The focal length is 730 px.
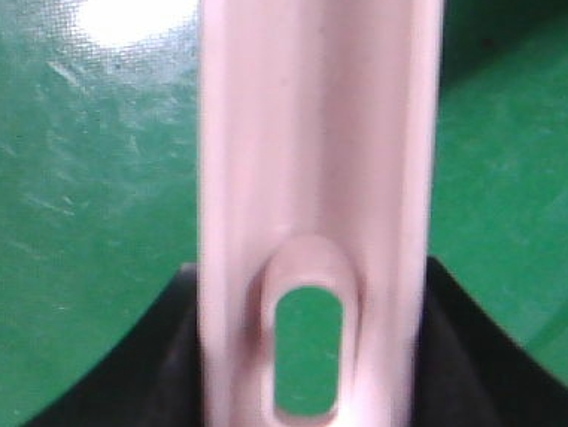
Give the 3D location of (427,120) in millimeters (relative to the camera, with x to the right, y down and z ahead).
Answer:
(20, -13, 103)

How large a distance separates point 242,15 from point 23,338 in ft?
0.573

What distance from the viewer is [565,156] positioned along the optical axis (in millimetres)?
188

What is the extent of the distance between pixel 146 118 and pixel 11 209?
5.2cm

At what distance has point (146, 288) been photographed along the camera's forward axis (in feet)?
0.740

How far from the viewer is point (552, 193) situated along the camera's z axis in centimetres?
19.5

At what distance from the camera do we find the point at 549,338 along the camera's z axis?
0.740ft

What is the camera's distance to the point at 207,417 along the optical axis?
0.076m

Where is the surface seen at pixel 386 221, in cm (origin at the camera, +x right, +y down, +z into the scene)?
(1.5, 0.1, 10.7)

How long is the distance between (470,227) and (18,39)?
127 mm

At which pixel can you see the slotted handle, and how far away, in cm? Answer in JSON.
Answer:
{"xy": [313, 172], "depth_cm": 11.3}

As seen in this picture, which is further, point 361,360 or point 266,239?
point 266,239

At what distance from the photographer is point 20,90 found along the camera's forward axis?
187 millimetres

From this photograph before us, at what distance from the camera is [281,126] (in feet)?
0.364

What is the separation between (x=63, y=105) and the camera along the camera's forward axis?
18.9cm

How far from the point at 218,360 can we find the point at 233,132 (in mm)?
32

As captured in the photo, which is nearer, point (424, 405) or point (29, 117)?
point (424, 405)

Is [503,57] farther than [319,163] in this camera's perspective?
Yes
